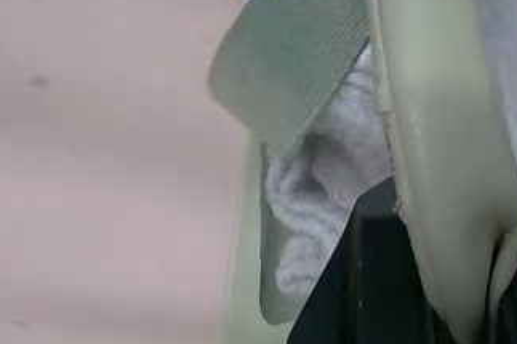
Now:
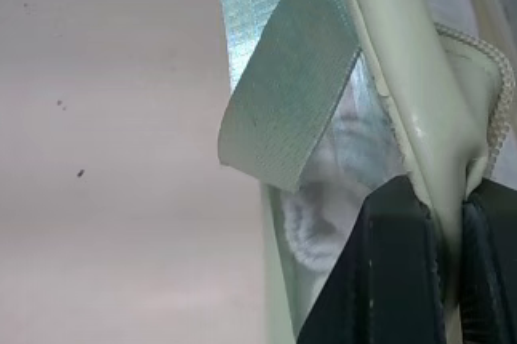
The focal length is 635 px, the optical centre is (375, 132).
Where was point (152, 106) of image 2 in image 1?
[137, 18]
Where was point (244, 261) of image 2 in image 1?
[192, 217]
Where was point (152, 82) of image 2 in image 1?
out of view
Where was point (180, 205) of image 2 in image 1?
[139, 138]
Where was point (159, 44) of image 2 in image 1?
out of view
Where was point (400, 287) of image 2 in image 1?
on the gripper
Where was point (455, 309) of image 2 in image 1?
on the gripper
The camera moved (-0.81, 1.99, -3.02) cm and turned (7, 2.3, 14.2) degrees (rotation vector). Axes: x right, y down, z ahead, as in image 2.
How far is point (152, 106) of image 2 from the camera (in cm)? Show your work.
In image 1: (137, 18)
Lens distortion: small
Corrected for the turn = (137, 18) rotated by (-7, -2.3, -14.2) degrees = (98, 160)
Shift in x = 98 − 152 = -54 px
Pixels from centre = 98 − 375 = -277 px
Depth = (focal length × move right − pixels from centre × move ahead) / shift = (635 × (-0.81) − (-277) × (-3.02)) / (-54) = (-514.35 − 836.54) / (-54) = -1350.89 / (-54) = 25.0 cm
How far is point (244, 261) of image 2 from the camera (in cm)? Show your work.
In image 1: (192, 217)
Lens distortion: small
Corrected for the turn = (192, 217) rotated by (-7, -2.3, -14.2) degrees = (196, 346)
Shift in y = 346 − 261 = 85 px
Pixels from centre = 346 − 132 = 214 px
Depth = (focal length × move down − pixels from centre × move ahead) / shift = (635 × 1.99 − 214 × (-3.02)) / 85 = (1263.65 − (-646.28)) / 85 = 1909.93 / 85 = 22.5 cm
